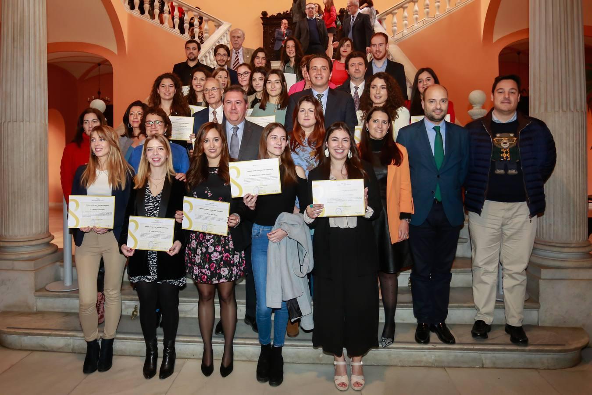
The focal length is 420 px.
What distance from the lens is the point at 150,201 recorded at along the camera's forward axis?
3.21m

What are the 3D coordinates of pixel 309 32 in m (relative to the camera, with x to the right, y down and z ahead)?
(0.25, -2.98, 7.55)

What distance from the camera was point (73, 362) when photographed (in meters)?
3.62

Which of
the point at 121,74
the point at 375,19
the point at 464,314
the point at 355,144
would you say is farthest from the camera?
the point at 121,74

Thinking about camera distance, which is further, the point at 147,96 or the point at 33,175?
the point at 147,96

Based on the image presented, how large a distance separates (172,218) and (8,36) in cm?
313

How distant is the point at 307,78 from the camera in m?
4.72

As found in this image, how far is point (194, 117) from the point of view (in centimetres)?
432

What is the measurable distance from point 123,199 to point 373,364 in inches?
97.9

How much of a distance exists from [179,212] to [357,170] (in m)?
1.38

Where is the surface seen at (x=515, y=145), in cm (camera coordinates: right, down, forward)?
(186, -44, 353)

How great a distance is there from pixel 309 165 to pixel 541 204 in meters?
1.96

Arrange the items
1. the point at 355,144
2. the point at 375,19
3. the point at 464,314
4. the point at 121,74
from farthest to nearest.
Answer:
the point at 121,74 > the point at 375,19 > the point at 464,314 > the point at 355,144

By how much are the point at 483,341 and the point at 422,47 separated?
25.3ft

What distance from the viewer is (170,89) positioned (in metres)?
4.56

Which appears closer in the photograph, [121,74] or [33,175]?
[33,175]

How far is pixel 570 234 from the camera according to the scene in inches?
158

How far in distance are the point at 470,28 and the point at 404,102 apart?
6.38 metres

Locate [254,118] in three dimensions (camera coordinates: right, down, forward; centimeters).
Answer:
(-42, -78, 416)

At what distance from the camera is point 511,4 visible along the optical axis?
8883mm

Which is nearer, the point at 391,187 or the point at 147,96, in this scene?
the point at 391,187

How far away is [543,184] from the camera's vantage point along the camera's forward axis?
3.70m

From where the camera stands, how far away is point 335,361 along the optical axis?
3217mm
